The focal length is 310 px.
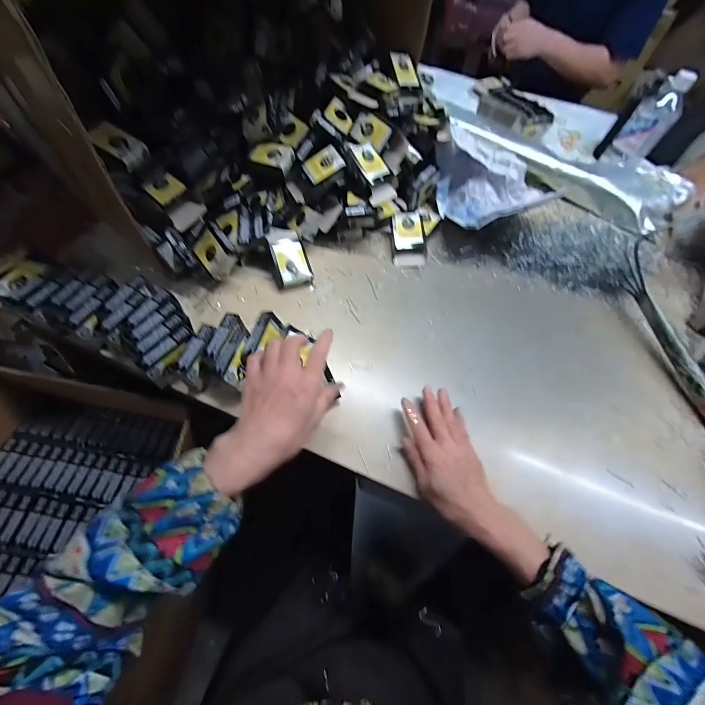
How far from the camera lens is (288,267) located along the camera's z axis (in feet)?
1.643

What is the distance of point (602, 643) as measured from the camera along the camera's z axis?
0.850ft

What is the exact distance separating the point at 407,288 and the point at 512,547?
37.8 centimetres

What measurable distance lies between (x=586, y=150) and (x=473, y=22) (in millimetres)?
1475

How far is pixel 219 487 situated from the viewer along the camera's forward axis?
0.255m

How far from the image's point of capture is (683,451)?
1.415 feet

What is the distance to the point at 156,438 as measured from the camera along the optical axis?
52.9cm

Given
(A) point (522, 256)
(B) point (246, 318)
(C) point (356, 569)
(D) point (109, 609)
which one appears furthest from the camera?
(A) point (522, 256)

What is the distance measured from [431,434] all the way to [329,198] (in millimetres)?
422

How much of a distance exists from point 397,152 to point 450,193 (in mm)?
131

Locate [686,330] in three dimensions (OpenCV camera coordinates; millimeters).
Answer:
(577, -39, 542)

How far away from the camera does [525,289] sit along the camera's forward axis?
55.3cm

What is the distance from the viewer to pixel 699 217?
0.584m

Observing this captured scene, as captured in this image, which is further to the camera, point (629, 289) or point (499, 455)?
point (629, 289)

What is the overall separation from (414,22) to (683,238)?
643mm

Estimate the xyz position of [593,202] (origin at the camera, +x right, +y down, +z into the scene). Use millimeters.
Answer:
(503, -314, 657)

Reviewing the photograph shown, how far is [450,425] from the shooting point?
39.3cm

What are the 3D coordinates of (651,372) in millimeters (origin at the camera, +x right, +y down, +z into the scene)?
(464, 30, 487)

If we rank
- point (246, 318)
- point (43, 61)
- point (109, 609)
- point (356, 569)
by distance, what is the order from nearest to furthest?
point (109, 609) → point (43, 61) → point (356, 569) → point (246, 318)

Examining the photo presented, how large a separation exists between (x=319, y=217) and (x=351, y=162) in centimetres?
10.6

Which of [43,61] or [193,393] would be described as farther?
[193,393]

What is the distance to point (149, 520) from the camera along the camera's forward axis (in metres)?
0.236
